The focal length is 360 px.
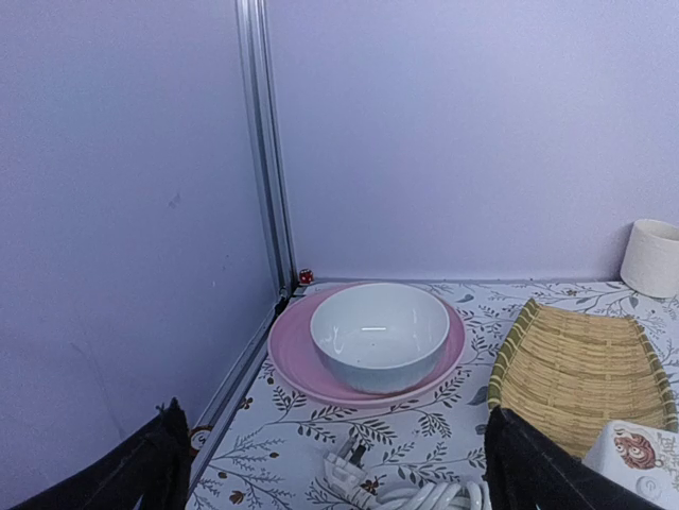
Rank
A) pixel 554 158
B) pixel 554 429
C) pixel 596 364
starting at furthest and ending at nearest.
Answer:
pixel 554 158
pixel 596 364
pixel 554 429

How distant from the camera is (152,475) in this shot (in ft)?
0.233

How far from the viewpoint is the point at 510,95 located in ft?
1.303

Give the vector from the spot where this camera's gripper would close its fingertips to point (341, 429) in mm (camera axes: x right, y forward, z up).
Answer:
(4, 180, -96)

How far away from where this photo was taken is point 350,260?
0.539 meters

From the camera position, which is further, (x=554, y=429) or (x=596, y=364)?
(x=596, y=364)

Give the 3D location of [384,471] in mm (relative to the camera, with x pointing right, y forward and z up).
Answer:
(36, 231, -162)

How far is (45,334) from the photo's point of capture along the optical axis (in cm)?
17.4

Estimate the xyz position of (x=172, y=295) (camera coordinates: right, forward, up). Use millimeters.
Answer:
(-153, 313, -43)

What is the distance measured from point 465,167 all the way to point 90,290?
438 mm

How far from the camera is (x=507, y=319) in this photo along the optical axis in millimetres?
382

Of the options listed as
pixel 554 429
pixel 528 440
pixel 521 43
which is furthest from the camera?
pixel 521 43

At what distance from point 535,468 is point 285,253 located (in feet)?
1.618

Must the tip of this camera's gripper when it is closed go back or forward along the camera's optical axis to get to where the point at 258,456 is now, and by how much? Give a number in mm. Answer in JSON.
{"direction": "forward", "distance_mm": 158}

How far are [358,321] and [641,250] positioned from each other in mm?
398

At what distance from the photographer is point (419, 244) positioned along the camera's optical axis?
1.660 feet

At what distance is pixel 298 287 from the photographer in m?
0.543

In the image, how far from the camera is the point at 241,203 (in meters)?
0.445

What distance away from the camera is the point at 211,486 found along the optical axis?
22.4 cm

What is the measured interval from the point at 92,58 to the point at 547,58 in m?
0.491

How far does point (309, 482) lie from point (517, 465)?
204 millimetres

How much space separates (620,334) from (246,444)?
37.2cm

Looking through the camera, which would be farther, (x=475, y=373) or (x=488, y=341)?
(x=488, y=341)

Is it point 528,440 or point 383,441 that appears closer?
point 528,440

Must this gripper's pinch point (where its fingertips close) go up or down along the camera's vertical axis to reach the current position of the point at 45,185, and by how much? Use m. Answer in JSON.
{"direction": "up", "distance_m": 0.092}

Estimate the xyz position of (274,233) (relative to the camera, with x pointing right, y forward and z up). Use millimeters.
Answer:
(-90, 521, 25)

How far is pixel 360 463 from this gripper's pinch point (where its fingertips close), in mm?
183
